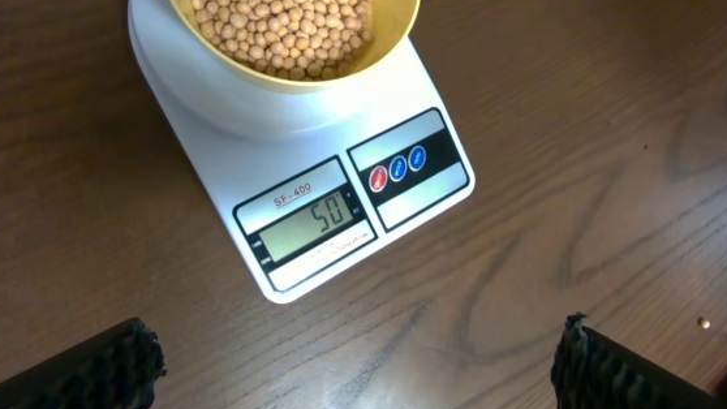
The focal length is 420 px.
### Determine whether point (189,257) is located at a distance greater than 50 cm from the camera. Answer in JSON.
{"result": false}

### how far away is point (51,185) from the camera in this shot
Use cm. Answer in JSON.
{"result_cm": 22.3}

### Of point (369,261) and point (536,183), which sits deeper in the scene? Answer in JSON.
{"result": "point (536,183)"}

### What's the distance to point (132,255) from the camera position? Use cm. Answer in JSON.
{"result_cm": 23.0}

